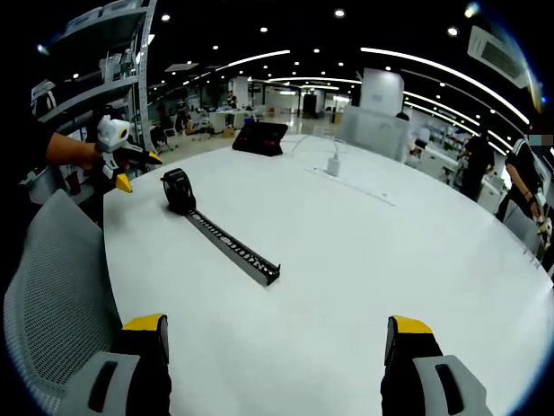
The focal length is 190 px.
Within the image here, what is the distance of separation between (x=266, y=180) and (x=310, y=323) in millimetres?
367

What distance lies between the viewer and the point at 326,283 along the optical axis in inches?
8.94

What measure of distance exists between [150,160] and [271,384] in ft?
1.57

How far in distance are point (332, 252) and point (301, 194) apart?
18.1cm

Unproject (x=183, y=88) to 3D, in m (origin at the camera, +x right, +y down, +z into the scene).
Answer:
(-2.842, -3.763, 4.515)

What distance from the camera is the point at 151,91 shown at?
3.98m

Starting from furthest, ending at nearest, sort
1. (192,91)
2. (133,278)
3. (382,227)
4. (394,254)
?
(192,91)
(382,227)
(394,254)
(133,278)

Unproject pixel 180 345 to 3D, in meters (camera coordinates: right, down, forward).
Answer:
(-0.104, 0.143, 0.144)

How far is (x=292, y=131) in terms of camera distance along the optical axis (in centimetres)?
398.1

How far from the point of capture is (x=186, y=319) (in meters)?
0.17

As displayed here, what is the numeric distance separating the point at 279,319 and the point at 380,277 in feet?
0.51

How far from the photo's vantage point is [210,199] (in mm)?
393

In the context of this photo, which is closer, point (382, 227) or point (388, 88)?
point (382, 227)

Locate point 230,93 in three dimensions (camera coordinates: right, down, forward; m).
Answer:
(-1.394, -3.485, 4.902)

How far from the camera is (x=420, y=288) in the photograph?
0.21m

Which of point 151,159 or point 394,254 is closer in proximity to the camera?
point 394,254

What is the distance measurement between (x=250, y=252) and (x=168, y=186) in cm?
23.7

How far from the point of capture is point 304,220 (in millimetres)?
342

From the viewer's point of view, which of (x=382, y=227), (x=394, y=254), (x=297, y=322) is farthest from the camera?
(x=382, y=227)

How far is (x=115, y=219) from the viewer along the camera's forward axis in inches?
12.94

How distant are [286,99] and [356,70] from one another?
90.91 inches

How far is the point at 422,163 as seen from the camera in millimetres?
1872

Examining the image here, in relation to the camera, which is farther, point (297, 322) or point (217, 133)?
point (217, 133)
